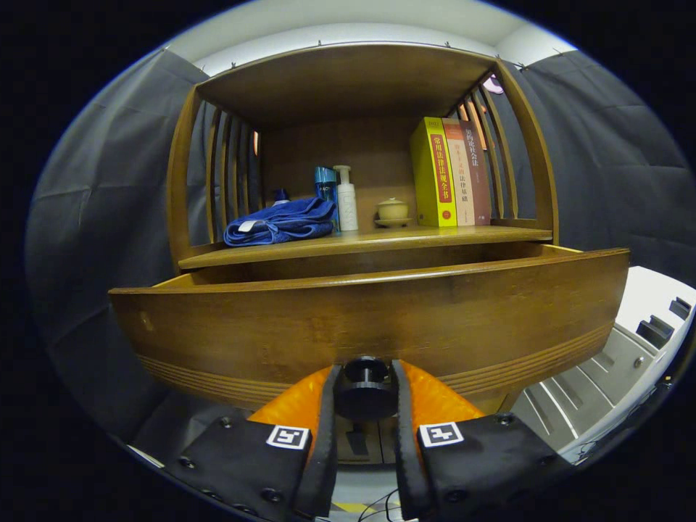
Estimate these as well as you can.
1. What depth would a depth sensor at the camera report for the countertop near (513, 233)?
258 millimetres
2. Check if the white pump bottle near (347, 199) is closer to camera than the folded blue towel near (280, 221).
No
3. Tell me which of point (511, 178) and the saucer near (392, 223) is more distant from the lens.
The saucer near (392, 223)
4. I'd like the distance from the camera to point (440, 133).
402 millimetres
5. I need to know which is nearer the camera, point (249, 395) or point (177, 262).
Point (249, 395)
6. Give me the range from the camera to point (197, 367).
165 millimetres
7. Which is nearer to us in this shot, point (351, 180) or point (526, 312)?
Point (526, 312)
